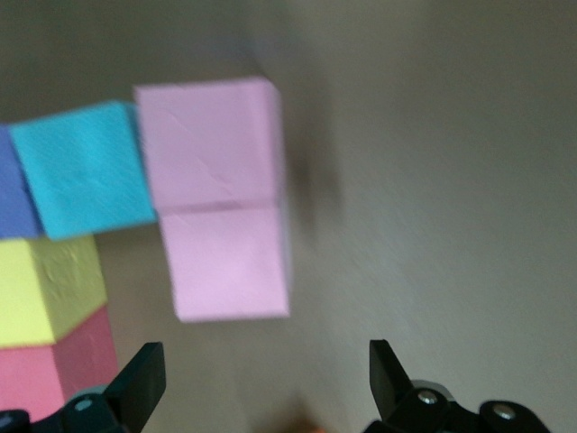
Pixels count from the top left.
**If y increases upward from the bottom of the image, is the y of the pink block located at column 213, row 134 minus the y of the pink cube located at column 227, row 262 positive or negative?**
positive

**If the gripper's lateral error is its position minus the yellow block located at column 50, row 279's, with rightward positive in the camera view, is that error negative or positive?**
positive

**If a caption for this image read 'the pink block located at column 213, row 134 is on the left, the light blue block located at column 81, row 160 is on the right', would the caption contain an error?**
yes

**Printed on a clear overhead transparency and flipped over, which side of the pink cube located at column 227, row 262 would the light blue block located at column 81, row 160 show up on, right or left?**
right

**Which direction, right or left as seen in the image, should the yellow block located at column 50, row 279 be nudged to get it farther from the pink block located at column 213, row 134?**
left

